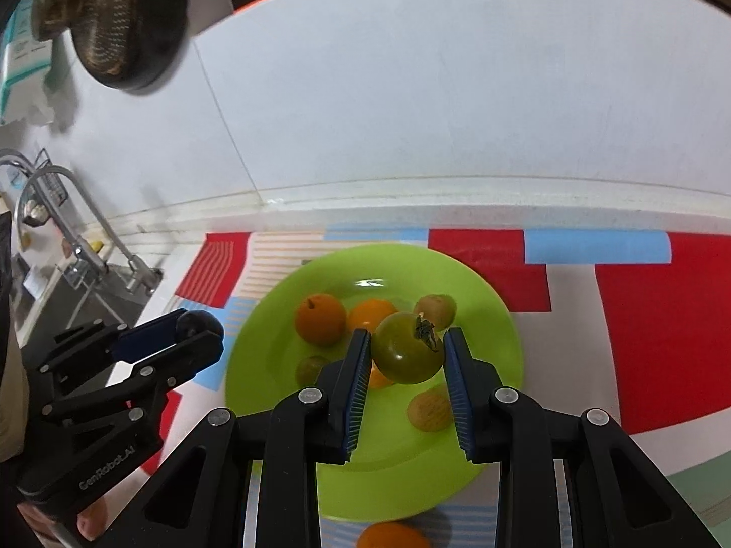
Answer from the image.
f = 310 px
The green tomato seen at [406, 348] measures 0.9 inches across.
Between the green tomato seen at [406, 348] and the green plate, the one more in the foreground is the green tomato.
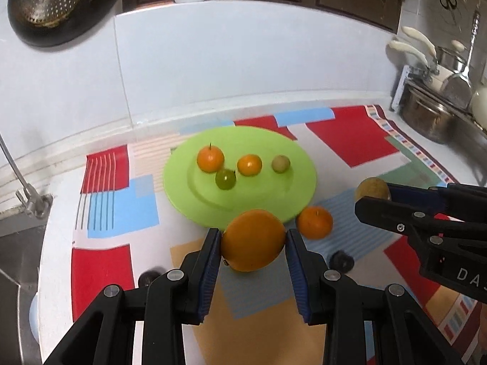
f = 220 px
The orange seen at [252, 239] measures 1.3 inches across.
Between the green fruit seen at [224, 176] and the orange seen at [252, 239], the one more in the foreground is the orange.
